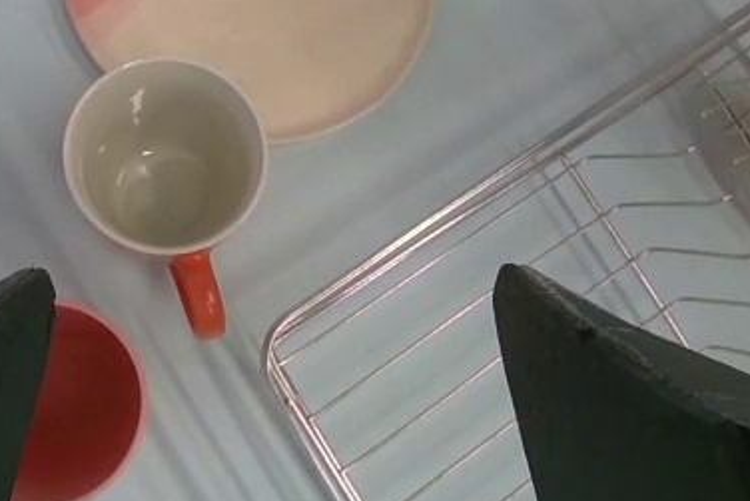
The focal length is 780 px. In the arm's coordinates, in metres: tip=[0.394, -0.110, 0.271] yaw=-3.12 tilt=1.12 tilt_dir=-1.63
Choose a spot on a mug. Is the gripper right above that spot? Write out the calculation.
Mug: at (164, 140)
Where the gripper would land: (213, 337)
Error right in the picture ≈ -0.023 m
Error up in the picture ≈ 0.103 m
Picture right, in the arm's axes = (cos(yaw), sin(yaw)) = (cos(-3.12), sin(-3.12)) = (-1.000, -0.022)
Picture up, in the arm's axes = (-sin(yaw), cos(yaw)) = (0.022, -1.000)
Move = error right * picture right + error up * picture up = -0.023 * (-1.000, -0.022) + 0.103 * (0.022, -1.000) = (0.025, -0.102) m
New position = tip + move = (0.394, -0.110) + (0.025, -0.102) = (0.419, -0.212) m
Distance to move = sqrt(0.025^2 + (-0.102)^2) = 0.105 m
Lined up (within 0.02 m)? 0.105 >= 0.02, so no
